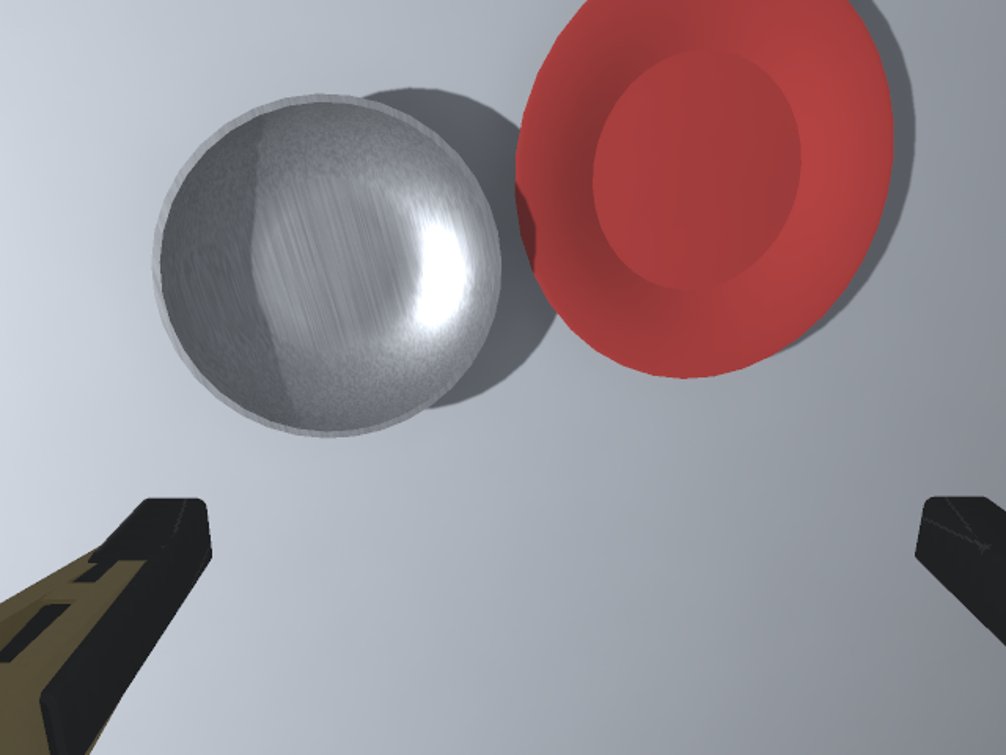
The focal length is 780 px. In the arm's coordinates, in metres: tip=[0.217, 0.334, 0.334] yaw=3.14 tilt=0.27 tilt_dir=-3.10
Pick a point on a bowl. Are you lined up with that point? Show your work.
Bowl: pixel (326, 266)
Going straight down, the gripper lands at: (349, 259)
Gap right in the image ≈ -0.010 m
Gap up in the image ≈ -0.003 m
Image right, in the arm's axes = (cos(yaw), sin(yaw)) = (cos(3.14), sin(3.14)) = (-1.000, 0.002)
Image up, in the arm's axes = (-sin(yaw), cos(yaw)) = (-0.002, -1.000)
Move = gap right × image right + gap up × image up = -0.010 × (-1.000, 0.002) + (-0.003) × (-0.002, -1.000) = (0.010, 0.003) m
New position = tip + move = (0.217, 0.334) + (0.010, 0.003) = (0.227, 0.337) m
Length of the move = √(0.010² + 0.003²) = 0.010 m
Lined up (within 0.02 m)? 0.010 < 0.02, so yes
